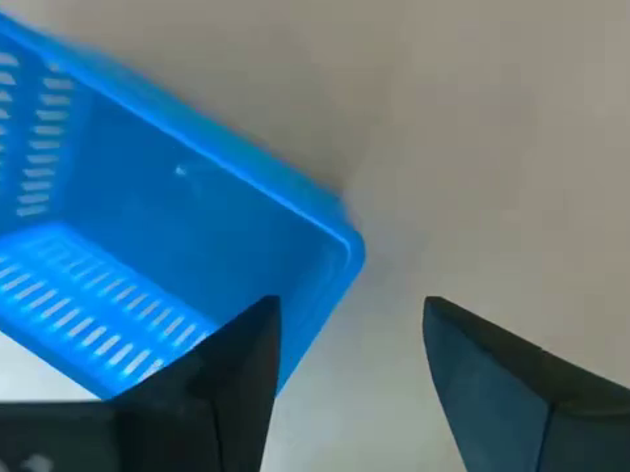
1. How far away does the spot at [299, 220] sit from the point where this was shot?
7.4 in
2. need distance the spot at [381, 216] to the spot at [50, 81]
5.6 in
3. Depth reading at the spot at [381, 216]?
7.0 in
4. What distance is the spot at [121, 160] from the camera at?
7.8 in
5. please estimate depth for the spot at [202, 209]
7.8 in
